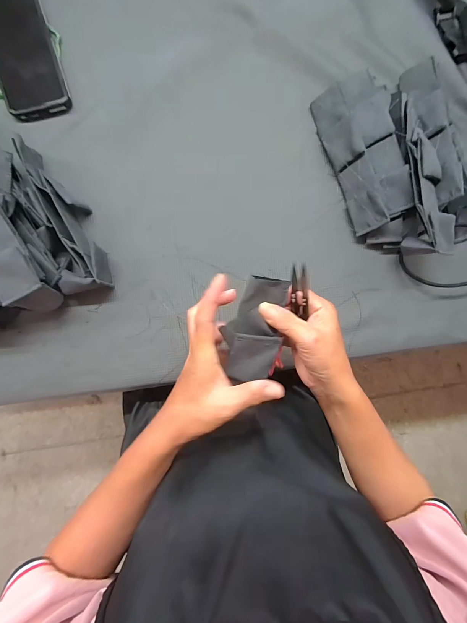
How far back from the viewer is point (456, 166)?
0.345m

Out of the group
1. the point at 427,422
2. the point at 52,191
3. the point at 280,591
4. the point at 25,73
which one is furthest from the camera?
the point at 427,422

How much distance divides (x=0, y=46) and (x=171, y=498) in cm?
56.8

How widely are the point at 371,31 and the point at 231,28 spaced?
0.202 m

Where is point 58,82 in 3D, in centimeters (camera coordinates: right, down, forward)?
(-22.7, -29.7, 38.9)

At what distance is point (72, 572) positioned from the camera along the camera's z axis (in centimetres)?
23.4

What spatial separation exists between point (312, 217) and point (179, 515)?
0.387 meters

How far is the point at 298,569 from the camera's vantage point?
0.152 metres

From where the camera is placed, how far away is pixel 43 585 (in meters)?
0.222

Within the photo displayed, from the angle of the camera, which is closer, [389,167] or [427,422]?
[389,167]

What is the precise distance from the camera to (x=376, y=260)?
39.4cm

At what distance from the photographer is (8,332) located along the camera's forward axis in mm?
382

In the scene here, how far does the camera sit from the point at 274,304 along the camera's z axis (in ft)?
0.841

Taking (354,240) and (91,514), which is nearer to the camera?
(91,514)

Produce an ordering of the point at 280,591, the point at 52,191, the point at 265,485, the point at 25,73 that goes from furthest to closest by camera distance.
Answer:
the point at 25,73 → the point at 52,191 → the point at 265,485 → the point at 280,591

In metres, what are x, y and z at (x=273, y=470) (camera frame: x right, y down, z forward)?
(0.040, 0.155, 0.258)

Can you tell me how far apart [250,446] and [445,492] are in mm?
1536

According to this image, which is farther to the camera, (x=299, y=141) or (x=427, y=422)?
(x=427, y=422)

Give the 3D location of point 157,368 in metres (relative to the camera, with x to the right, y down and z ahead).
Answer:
(-0.103, 0.081, 0.385)

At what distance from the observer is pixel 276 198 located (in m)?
0.407

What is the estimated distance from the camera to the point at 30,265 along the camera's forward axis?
1.039 ft

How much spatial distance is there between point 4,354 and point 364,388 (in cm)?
124.8

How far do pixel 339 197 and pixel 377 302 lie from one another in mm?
163
